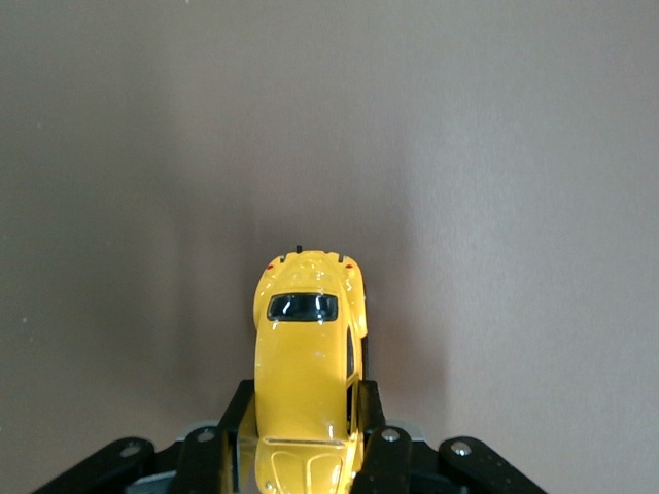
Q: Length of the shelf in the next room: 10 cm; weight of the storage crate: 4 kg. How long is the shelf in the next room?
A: The shelf in the next room is 10 cm long.
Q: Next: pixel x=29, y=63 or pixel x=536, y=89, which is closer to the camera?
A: Pixel x=536, y=89.
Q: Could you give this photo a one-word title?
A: Gripped
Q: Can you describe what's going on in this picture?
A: A shiny yellow toy car sits between two black gripper fingers at the bottom of the view. Behind it is a plain, smooth grey surface with a faint reflection and a few tiny specks.
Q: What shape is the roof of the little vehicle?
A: Rounded and domed
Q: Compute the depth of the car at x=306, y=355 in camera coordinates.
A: About 14.0 centimeters.
